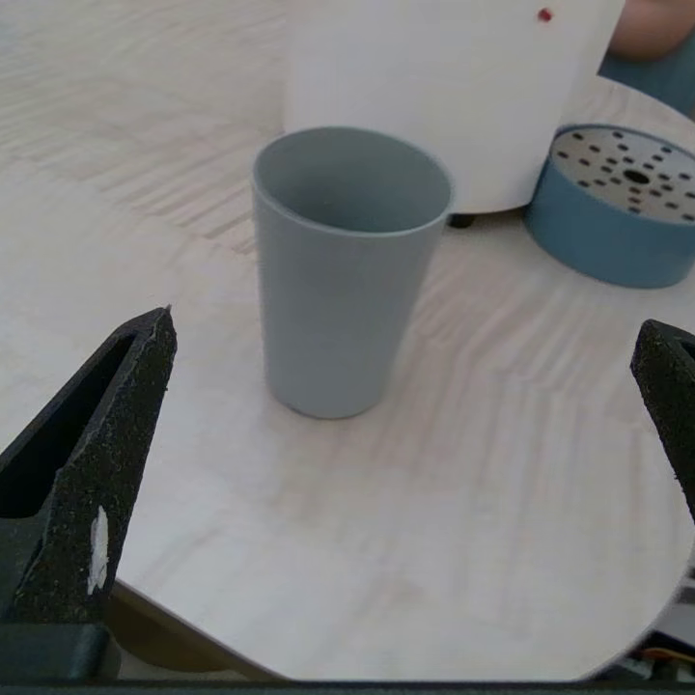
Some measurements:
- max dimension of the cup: 13.0 cm.
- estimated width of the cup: 6.8 cm.
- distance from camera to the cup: 23.3 cm.
